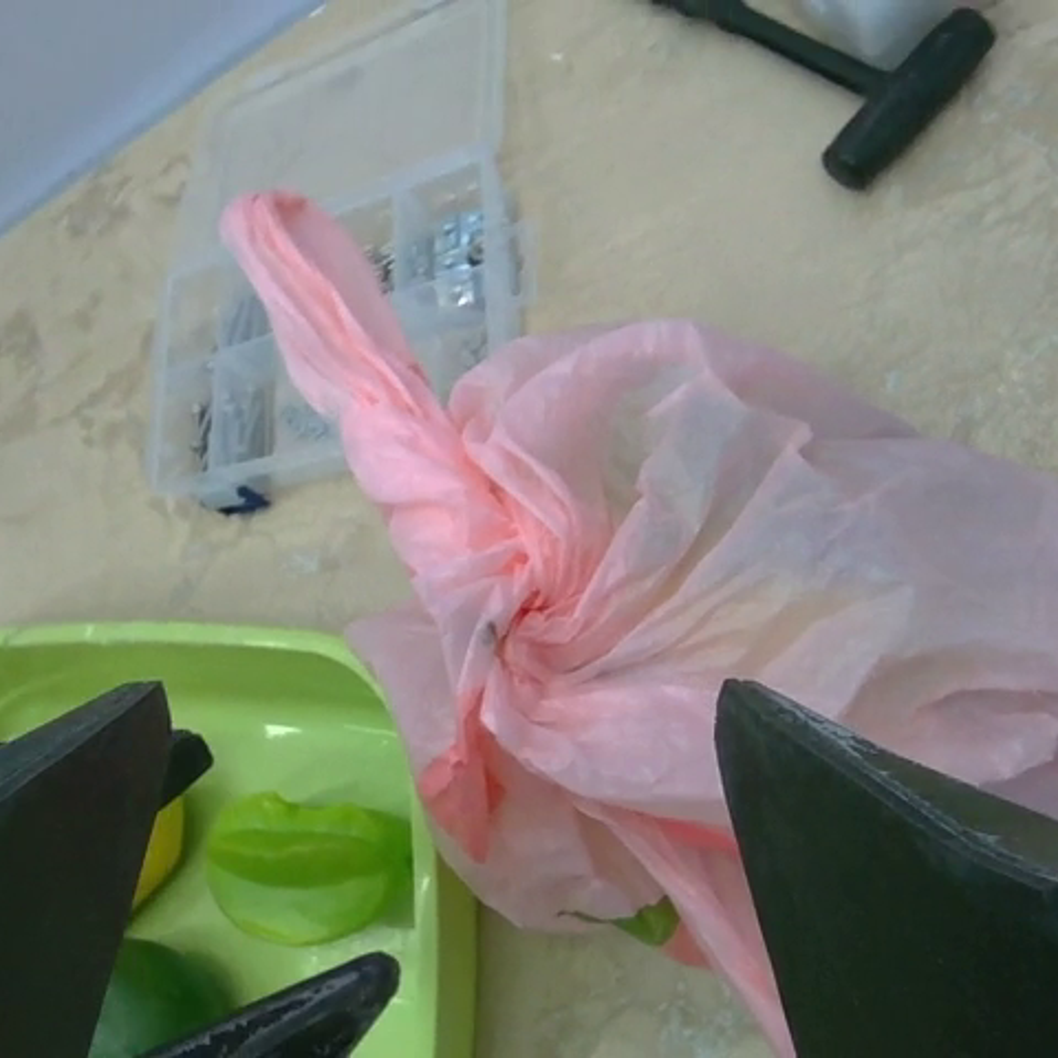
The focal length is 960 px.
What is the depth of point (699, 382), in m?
0.26
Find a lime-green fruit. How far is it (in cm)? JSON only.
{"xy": [303, 862], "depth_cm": 37.0}
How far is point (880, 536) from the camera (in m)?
0.23
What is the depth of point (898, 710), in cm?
22.1
